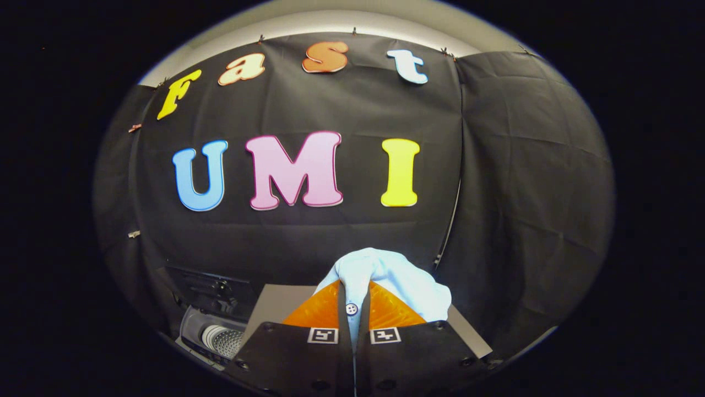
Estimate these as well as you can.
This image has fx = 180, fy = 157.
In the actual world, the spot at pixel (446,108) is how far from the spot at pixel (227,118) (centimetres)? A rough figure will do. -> 95 cm
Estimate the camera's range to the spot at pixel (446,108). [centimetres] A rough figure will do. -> 65 cm
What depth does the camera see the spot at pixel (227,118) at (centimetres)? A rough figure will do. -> 50 cm
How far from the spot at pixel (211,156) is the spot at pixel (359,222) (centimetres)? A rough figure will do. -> 69 cm
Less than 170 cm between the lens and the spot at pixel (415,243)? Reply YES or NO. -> YES
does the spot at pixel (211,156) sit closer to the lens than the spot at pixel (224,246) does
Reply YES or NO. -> YES
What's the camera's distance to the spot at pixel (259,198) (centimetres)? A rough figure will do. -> 61 cm
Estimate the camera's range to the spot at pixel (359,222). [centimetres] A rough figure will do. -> 71 cm
